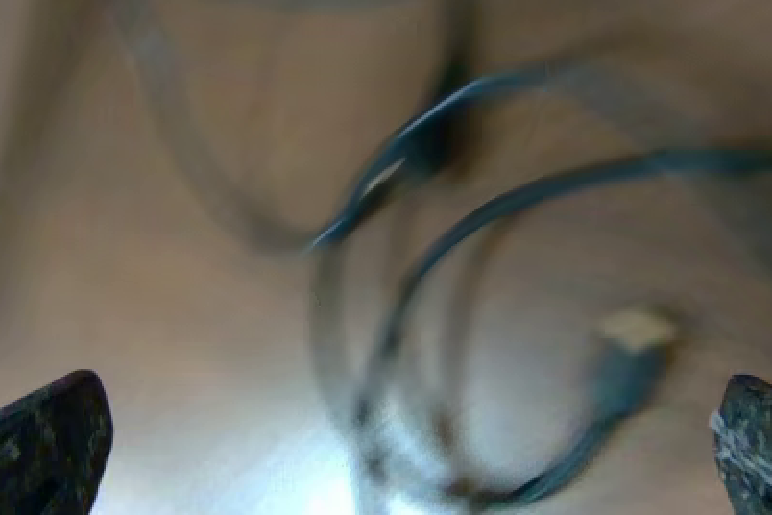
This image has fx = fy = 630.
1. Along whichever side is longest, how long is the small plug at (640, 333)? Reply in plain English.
The true length of the small plug at (640, 333), not its pixel size, is 0.033 meters.
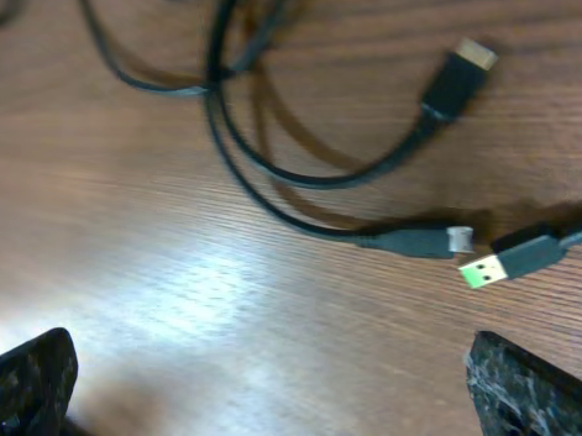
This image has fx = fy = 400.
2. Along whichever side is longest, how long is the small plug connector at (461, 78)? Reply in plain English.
The true length of the small plug connector at (461, 78), not its pixel size, is 0.029 meters.
